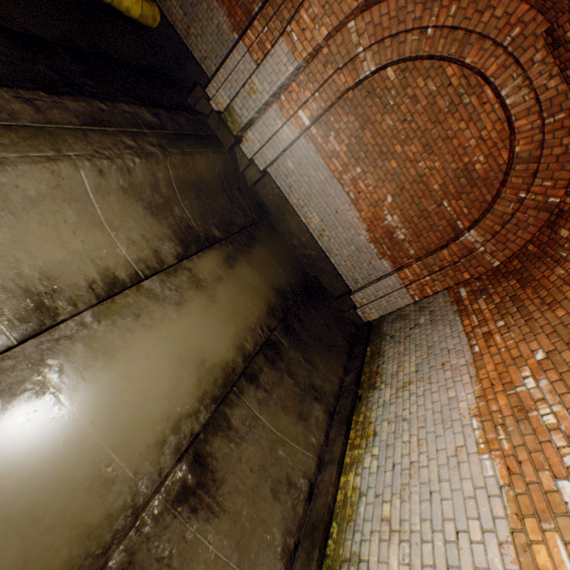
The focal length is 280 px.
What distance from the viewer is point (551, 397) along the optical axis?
2492mm

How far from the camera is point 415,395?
3578 mm

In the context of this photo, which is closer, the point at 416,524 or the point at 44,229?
the point at 416,524

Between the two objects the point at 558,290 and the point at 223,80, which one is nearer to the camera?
the point at 558,290

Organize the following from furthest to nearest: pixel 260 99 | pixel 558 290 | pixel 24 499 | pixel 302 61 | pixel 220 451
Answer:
pixel 260 99, pixel 302 61, pixel 558 290, pixel 220 451, pixel 24 499

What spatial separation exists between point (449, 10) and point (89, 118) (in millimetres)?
4720

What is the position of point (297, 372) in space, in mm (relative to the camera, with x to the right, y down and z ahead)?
(197, 1338, 4348)

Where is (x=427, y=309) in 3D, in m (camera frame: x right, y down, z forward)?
(2.56, 0.44, 5.11)

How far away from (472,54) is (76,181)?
5256mm

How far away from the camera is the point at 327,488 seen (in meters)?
3.11

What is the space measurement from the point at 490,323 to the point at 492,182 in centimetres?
249

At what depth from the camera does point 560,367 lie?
264 centimetres

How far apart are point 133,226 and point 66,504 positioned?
8.64 feet

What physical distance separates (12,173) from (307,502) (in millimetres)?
4186

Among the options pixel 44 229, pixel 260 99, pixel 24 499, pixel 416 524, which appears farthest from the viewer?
pixel 260 99

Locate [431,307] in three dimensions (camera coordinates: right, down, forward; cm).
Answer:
(261, 40, 508)

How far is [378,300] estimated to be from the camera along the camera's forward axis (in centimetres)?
580

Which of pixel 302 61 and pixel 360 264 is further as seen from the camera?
pixel 360 264

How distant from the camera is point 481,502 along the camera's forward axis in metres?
2.21

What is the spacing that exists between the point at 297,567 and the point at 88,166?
4.38m

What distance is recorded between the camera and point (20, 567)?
5.91 feet

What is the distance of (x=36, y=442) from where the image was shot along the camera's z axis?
82.8 inches

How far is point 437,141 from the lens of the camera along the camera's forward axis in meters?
4.72
